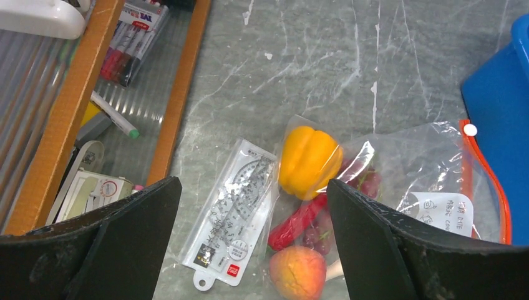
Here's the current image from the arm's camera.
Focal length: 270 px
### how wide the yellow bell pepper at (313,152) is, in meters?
0.069 m

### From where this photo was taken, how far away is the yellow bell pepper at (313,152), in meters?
0.313 m

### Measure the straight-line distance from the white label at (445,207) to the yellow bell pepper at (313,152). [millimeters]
148 mm

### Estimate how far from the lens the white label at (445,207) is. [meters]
0.278 m

